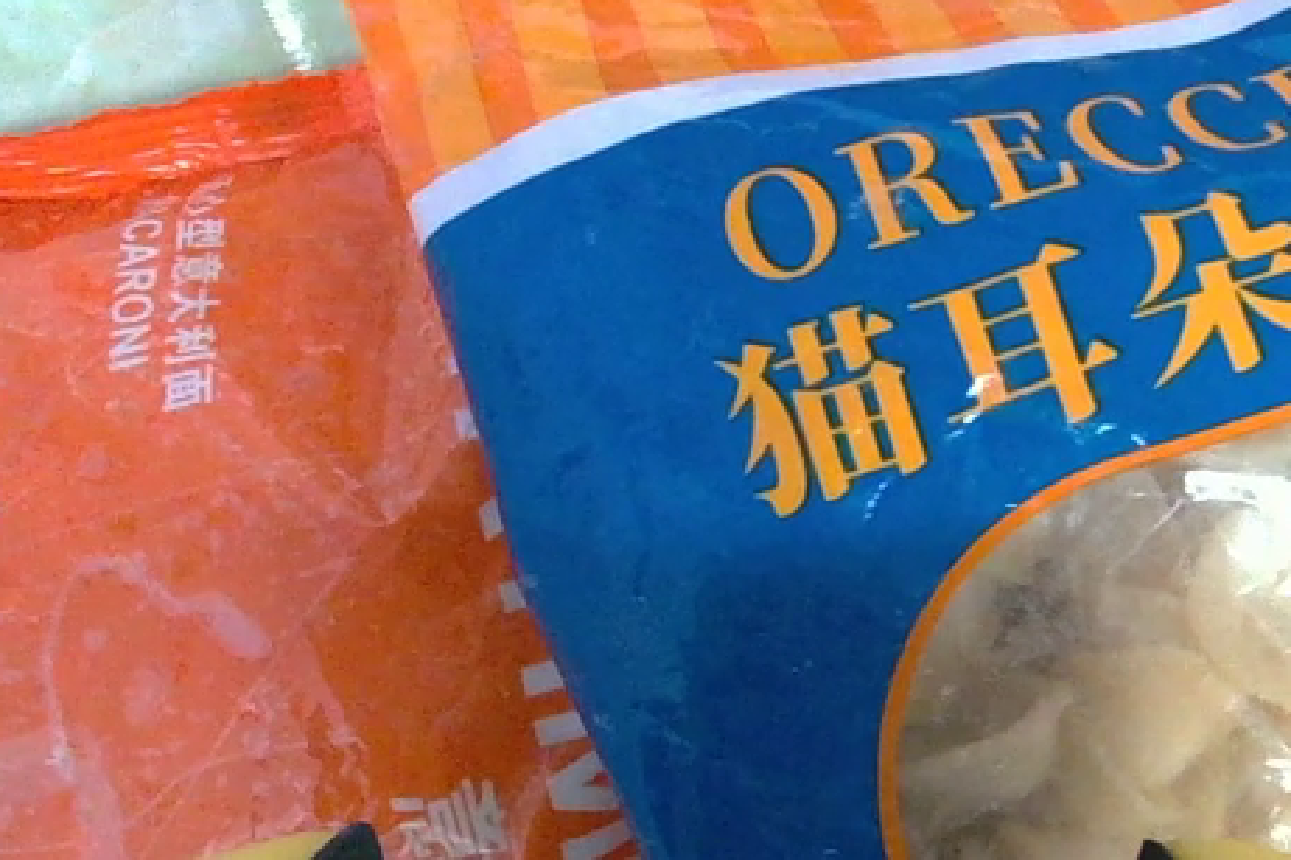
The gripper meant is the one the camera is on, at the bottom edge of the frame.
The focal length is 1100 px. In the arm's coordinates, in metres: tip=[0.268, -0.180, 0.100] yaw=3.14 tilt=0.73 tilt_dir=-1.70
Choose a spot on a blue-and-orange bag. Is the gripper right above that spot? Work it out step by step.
Blue-and-orange bag: at (777, 511)
Going straight down, the gripper lands at: (757, 820)
Error right in the picture ≈ 0.001 m
Error up in the picture ≈ 0.027 m
Picture right, in the arm's axes = (cos(yaw), sin(yaw)) = (cos(3.14), sin(3.14)) = (-1.000, 0.002)
Picture up, in the arm's axes = (-sin(yaw), cos(yaw)) = (-0.002, -1.000)
Move = error right · picture right + error up · picture up = 0.001 · (-1.000, 0.002) + 0.027 · (-0.002, -1.000) = (-0.001, -0.027) m
New position = tip + move = (0.268, -0.180) + (-0.001, -0.027) = (0.267, -0.207) m
Distance to move = √((-0.001)² + (-0.027)²) = 0.027 m
Lined up (within 0.02 m)? 0.027 ≥ 0.02, so no
